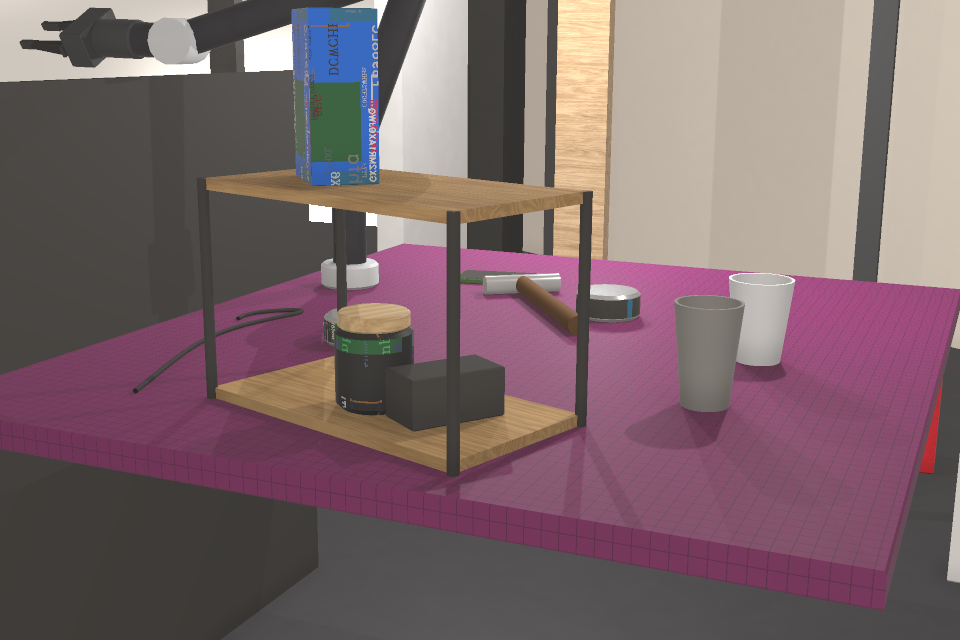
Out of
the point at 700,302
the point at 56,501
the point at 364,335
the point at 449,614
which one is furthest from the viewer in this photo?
the point at 449,614

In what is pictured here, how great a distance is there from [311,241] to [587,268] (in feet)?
16.996

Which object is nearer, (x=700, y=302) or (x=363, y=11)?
(x=363, y=11)

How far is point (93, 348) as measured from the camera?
1432 millimetres

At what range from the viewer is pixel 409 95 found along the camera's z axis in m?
3.099

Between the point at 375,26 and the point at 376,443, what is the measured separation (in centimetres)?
38.3

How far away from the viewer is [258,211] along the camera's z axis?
2095mm

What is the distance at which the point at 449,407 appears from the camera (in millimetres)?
1010

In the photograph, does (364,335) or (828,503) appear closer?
(828,503)

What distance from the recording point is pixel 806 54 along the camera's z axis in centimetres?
447.2

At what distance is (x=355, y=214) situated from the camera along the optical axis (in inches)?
69.29

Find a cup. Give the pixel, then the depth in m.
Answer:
(707,349), 1.183 m

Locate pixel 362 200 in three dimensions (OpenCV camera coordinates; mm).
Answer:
(-101, -103, 1045)

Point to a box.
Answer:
[336, 95]

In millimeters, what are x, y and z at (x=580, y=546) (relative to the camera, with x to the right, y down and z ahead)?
(78, 175, 937)

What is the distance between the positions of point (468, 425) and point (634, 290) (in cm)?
54.7

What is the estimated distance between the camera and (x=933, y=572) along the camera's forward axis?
2401 mm

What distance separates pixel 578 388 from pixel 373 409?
0.195 m

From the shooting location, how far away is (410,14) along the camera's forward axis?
66.11 inches
